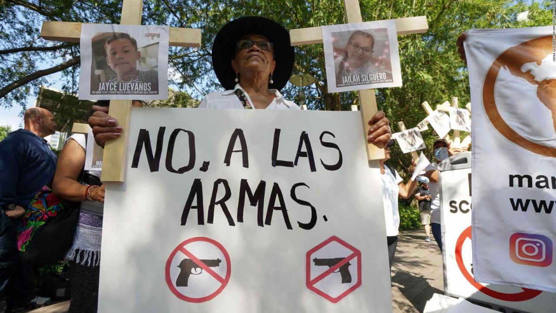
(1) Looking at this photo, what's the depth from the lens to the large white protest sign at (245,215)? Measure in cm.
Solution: 102.2
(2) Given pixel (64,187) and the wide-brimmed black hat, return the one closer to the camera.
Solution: pixel (64,187)
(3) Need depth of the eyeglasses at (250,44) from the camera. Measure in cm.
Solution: 136.7
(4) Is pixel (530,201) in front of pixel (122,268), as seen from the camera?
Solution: no
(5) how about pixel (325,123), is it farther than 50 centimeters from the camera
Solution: yes
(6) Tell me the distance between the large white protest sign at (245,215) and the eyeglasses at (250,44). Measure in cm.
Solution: 66.4
